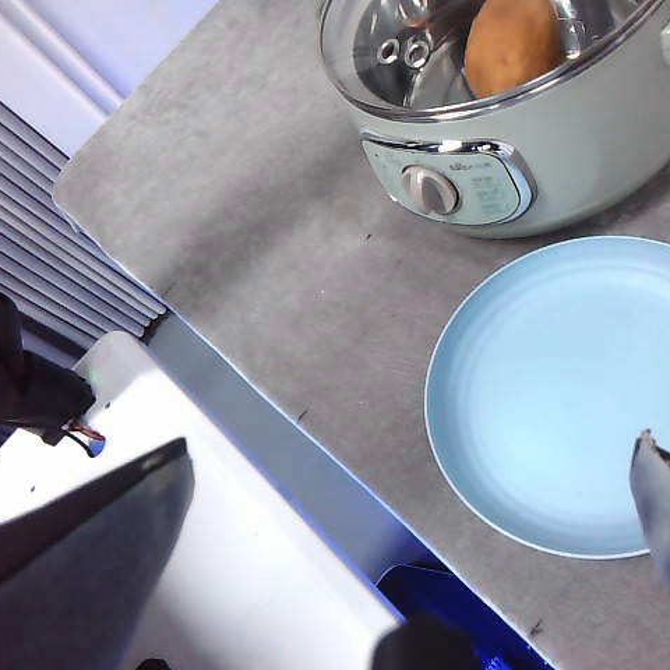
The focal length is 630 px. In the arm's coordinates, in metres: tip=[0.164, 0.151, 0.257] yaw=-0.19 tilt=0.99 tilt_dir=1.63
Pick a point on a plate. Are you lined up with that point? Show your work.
Plate: at (603, 391)
Going straight down, the gripper lands at: (576, 624)
Offset right in the image: about 0.034 m
Offset up in the image: about 0.125 m
Image right, in the arm's axes = (cos(yaw), sin(yaw)) = (cos(-0.19), sin(-0.19)) = (0.982, -0.189)
Image up, in the arm's axes = (-sin(yaw), cos(yaw)) = (0.189, 0.982)
Move = offset right * image right + offset up * image up = 0.034 * (0.982, -0.189) + 0.125 * (0.189, 0.982) = (0.057, 0.116) m
Target = tip + move = (0.164, 0.151) + (0.057, 0.116) = (0.221, 0.267) m
Distance to move = sqrt(0.057^2 + 0.116^2) = 0.129 m
Lined up (within 0.02 m)? 0.129 >= 0.02, so no
